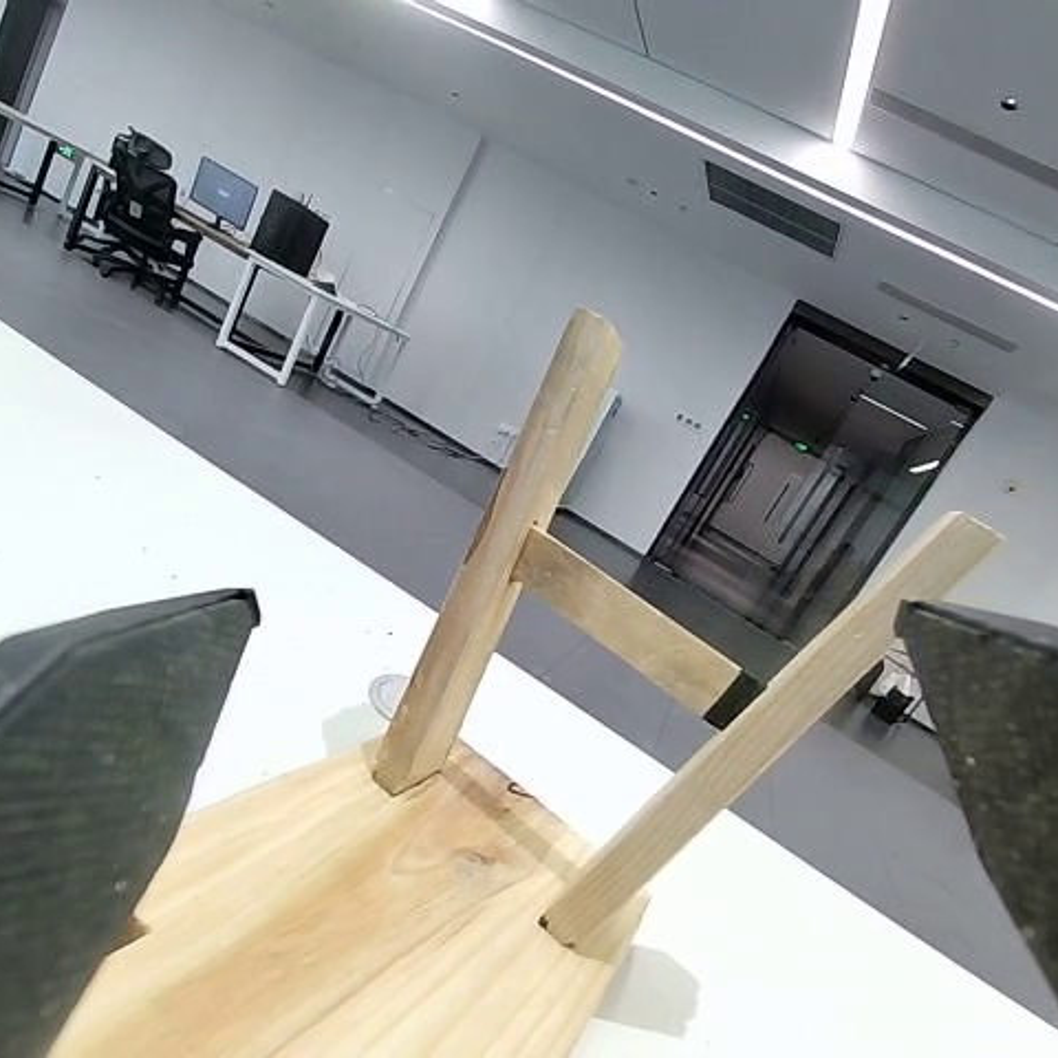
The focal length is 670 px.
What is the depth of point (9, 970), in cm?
5.5
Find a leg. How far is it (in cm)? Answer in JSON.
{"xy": [481, 600], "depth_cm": 27.4}
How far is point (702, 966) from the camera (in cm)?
30.2
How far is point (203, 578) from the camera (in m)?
0.378
